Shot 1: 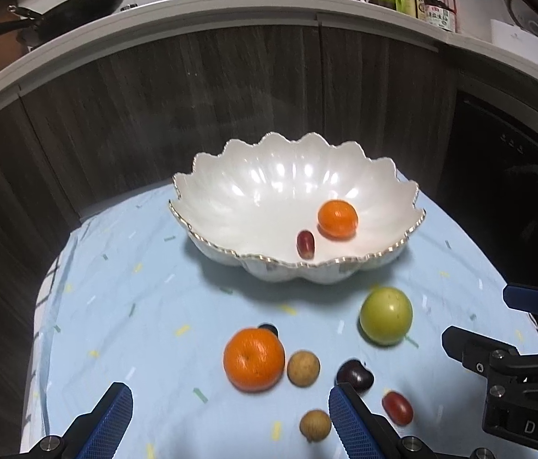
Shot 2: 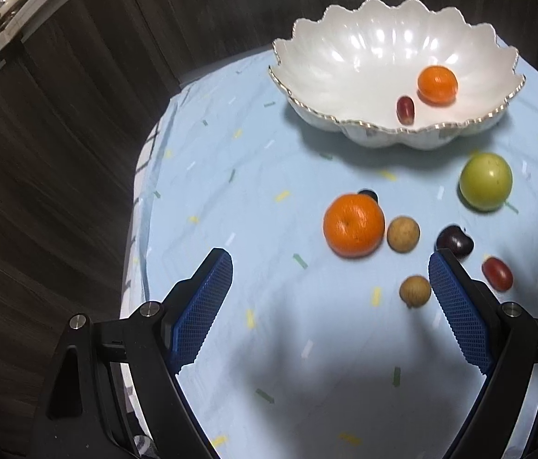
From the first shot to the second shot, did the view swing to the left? yes
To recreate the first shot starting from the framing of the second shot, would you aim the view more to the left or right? right
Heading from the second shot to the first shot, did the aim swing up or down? up
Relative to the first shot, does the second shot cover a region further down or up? down
